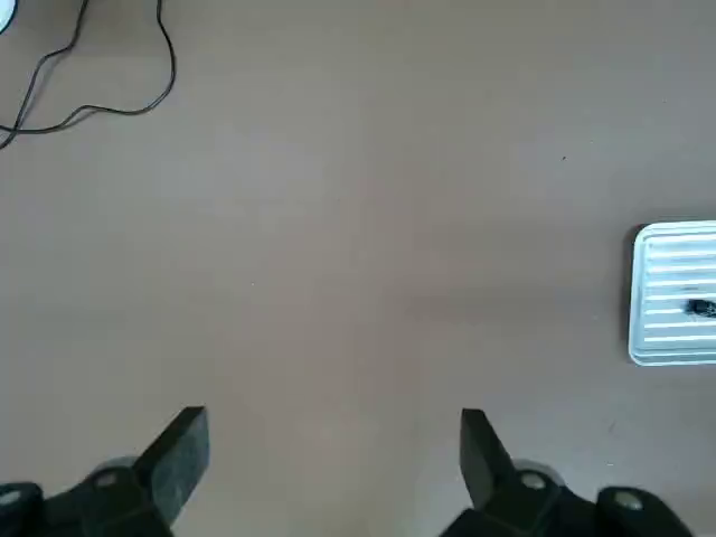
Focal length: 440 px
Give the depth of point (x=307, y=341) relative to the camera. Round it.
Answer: roughly 24 inches
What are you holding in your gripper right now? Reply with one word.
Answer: Nothing
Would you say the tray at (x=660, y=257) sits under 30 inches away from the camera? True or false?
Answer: true
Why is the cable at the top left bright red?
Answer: It isn't red; it's black.
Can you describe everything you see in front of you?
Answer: I'm looking at a mostly bare, beige-grey surface with my two dark gripper fingers at the bottom edge. A pale, ridged tray with a small dark object on it is partly visible on the right. A dark cable loops across the top left corner, next to a sliver of something pale with a dark rim.
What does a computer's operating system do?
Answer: It manages the computer's hardware and lets programs run and share its resources.
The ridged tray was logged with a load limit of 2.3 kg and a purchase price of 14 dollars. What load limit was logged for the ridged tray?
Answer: 2.3 kg
